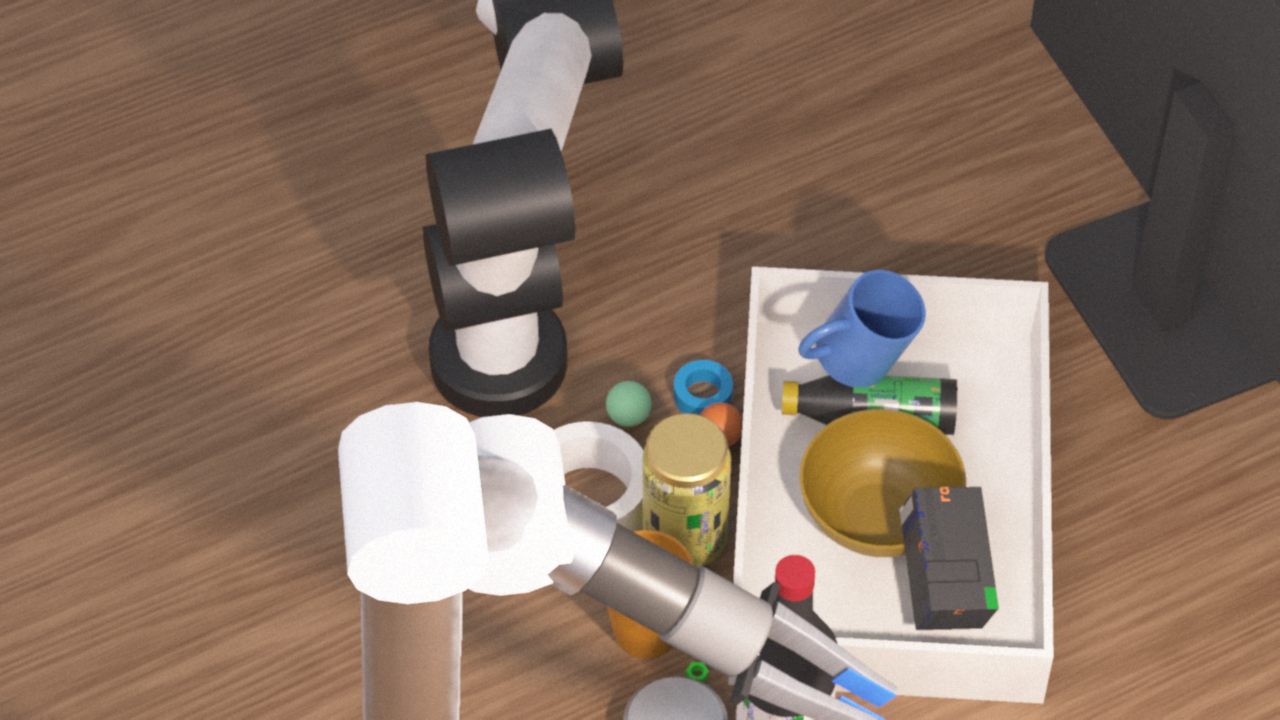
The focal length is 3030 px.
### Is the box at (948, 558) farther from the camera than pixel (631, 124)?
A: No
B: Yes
A: No

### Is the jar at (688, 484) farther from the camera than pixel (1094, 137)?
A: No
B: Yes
A: No

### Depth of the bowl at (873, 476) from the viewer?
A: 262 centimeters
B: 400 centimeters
A: 262 centimeters

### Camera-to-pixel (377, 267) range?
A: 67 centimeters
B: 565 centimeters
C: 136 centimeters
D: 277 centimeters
D: 277 centimeters

